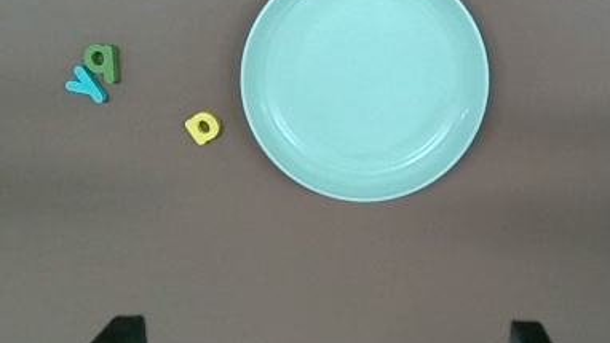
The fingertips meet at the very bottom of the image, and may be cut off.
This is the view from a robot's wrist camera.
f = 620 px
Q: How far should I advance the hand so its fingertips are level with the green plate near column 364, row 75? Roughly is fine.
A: 36 cm
